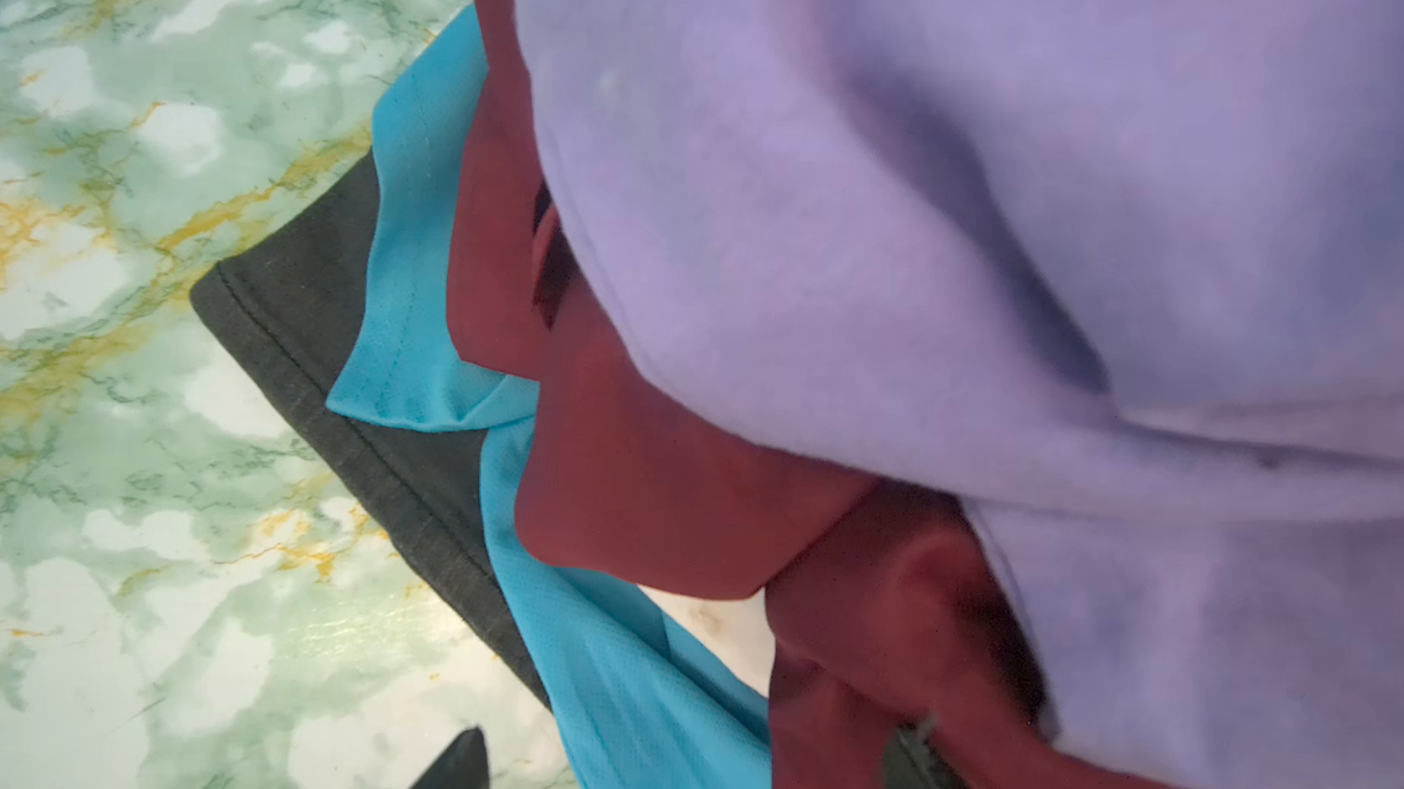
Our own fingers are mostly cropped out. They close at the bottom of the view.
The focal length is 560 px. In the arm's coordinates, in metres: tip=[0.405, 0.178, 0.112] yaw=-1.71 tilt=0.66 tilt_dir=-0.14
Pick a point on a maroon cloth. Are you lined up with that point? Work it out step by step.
Maroon cloth: at (663, 486)
Spot straight below the gripper: (675, 669)
Error right in the picture ≈ -0.002 m
Error up in the picture ≈ 0.043 m
Picture right, in the arm's axes = (cos(yaw), sin(yaw)) = (cos(-1.71), sin(-1.71)) = (-0.139, -0.990)
Picture up, in the arm's axes = (-sin(yaw), cos(yaw)) = (0.990, -0.139)
Move = error right × picture right + error up × picture up = -0.002 × (-0.139, -0.990) + 0.043 × (0.990, -0.139) = (0.043, -0.004) m
Goal = tip + move = (0.405, 0.178) + (0.043, -0.004) = (0.448, 0.174) m
Length of the move = √(0.043² + (-0.004)²) = 0.043 m
Lined up (within 0.02 m)? 0.043 ≥ 0.02, so no
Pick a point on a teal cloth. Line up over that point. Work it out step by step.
Teal cloth: at (645, 733)
Spot straight below the gripper: (675, 669)
Error right in the picture ≈ -0.009 m
Error up in the picture ≈ -0.018 m
Picture right, in the arm's axes = (cos(yaw), sin(yaw)) = (cos(-1.71), sin(-1.71)) = (-0.139, -0.990)
Picture up, in the arm's axes = (-sin(yaw), cos(yaw)) = (0.990, -0.139)
Move = error right × picture right + error up × picture up = -0.009 × (-0.139, -0.990) + (-0.018) × (0.990, -0.139) = (-0.017, 0.011) m
Goal = tip + move = (0.405, 0.178) + (-0.017, 0.011) = (0.388, 0.189) m
Length of the move = √((-0.017)² + 0.011²) = 0.02025 m
Lined up already (within 0.02 m)? 0.02025 ≥ 0.02, so no
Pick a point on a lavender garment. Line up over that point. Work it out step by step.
Lavender garment: at (969, 251)
Spot straight below the gripper: (675, 669)
Error right in the picture ≈ 0.034 m
Error up in the picture ≈ 0.063 m
Picture right, in the arm's axes = (cos(yaw), sin(yaw)) = (cos(-1.71), sin(-1.71)) = (-0.139, -0.990)
Picture up, in the arm's axes = (-sin(yaw), cos(yaw)) = (0.990, -0.139)
Move = error right × picture right + error up × picture up = 0.034 × (-0.139, -0.990) + 0.063 × (0.990, -0.139) = (0.058, -0.042) m
Goal = tip + move = (0.405, 0.178) + (0.058, -0.042) = (0.463, 0.136) m
Length of the move = √(0.058² + (-0.042)²) = 0.072 m
Lined up already (within 0.02 m)? 0.072 ≥ 0.02, so no
